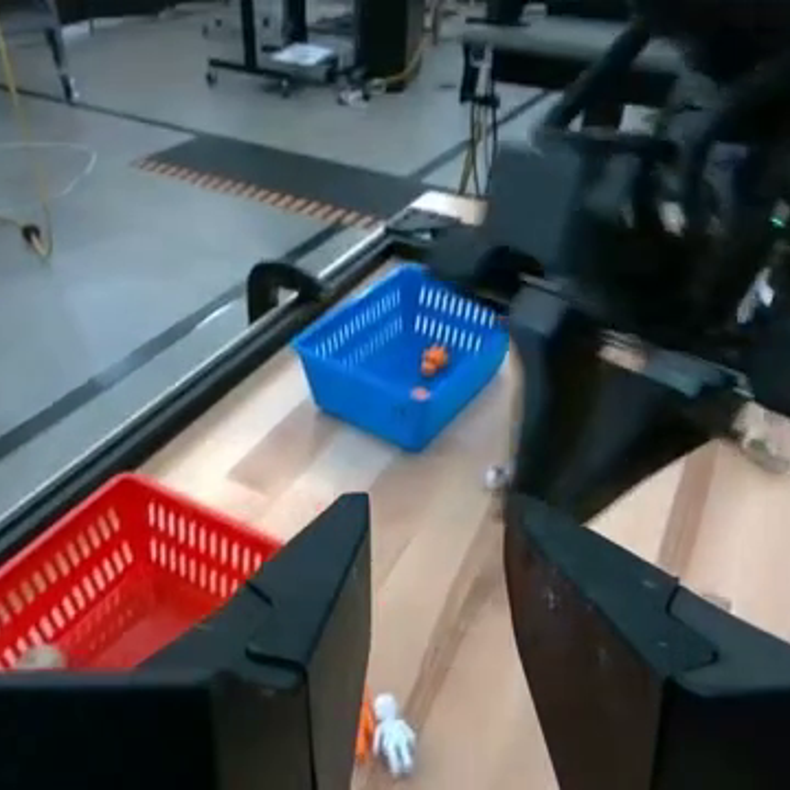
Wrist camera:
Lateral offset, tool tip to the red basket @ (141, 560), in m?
left 0.142

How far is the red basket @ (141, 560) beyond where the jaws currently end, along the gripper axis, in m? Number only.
0.246

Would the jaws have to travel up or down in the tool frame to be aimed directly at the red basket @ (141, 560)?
down

